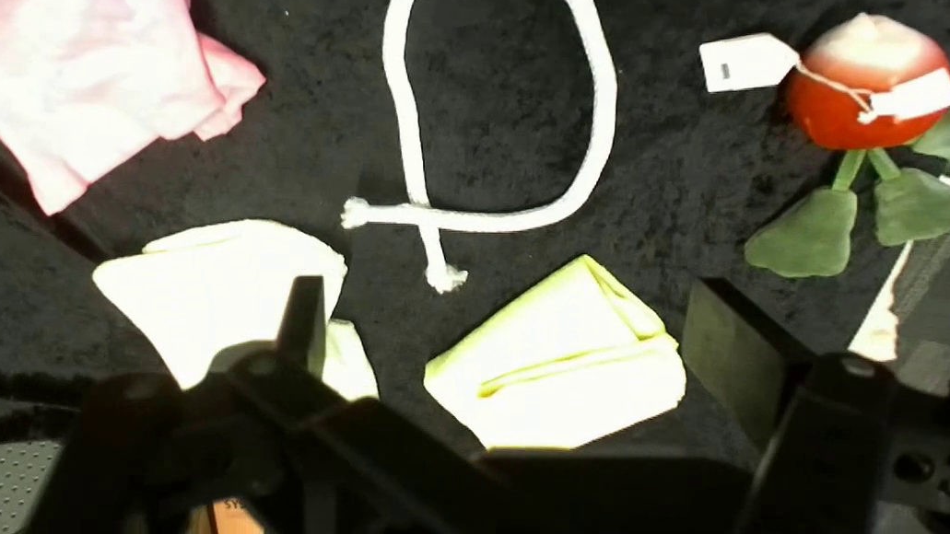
**Question:** Tell me how wide the yellow cloth at (552, 377) is. Use cm. Leave out the unit.
**Answer:** 17.7

**Question:** Figure out whether the yellow cloth at (552, 377) or the red stuffed toy is nearer the camera.
**Answer:** red stuffed toy

**Question:** Guess how far the cream-white cloth at (221, 285) is from the lens. Use cm. Leave out the unit.
**Answer:** 53.6

